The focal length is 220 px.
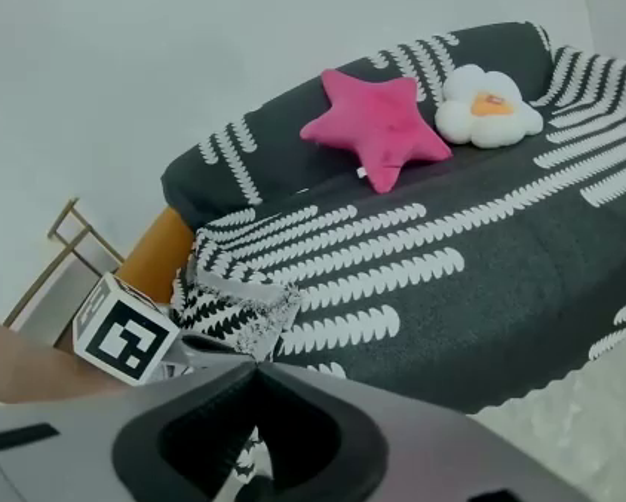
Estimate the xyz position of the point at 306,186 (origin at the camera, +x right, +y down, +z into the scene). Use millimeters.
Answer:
(-17, -202, 690)

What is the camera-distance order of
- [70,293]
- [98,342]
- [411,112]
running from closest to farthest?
1. [98,342]
2. [411,112]
3. [70,293]

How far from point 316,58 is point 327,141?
307 millimetres

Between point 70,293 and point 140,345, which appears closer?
point 140,345

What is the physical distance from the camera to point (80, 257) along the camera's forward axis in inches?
27.43

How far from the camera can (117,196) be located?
702 millimetres

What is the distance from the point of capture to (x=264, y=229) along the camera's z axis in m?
0.599

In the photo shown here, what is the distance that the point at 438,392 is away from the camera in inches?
9.33

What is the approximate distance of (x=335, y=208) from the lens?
53.2 centimetres

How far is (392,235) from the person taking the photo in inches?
15.92

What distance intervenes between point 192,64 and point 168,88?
11.1cm

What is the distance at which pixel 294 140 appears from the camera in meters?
0.625

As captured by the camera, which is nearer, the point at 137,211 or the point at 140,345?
the point at 140,345

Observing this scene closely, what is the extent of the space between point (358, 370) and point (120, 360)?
28.1 cm

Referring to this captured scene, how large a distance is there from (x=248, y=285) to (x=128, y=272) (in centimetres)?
32.3

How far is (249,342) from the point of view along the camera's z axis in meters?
0.348

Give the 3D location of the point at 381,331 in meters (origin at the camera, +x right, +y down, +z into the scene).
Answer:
(0.099, 0.111, 0.304)

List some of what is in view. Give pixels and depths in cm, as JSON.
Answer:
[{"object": "blanket", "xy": [457, 254], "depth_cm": 33.3}]
